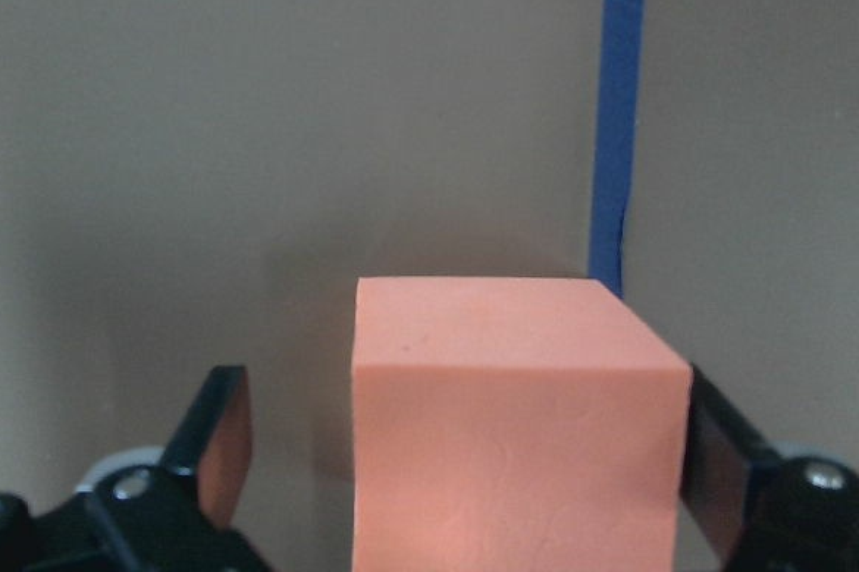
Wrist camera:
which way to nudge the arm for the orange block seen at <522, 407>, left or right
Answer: Right.
